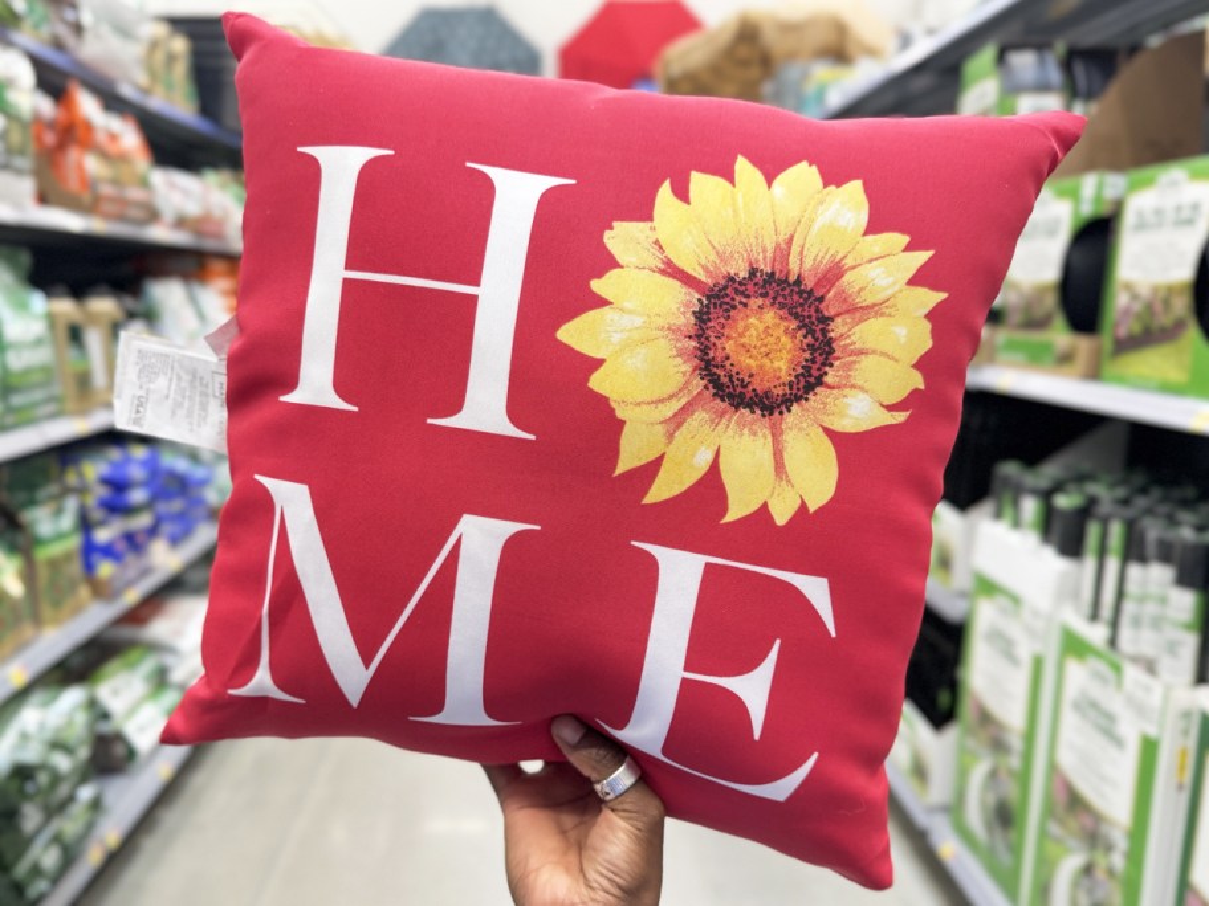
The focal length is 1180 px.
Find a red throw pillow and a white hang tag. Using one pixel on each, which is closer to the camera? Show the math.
Red throw pillow: at (597, 427), depth ~ 57.9 cm
White hang tag: at (170, 392), depth ~ 68.5 cm
Compare the depths: 57.9 < 68.5
Closer: red throw pillow
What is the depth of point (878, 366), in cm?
57.7
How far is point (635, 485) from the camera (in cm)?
58.1
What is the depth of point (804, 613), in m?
0.582
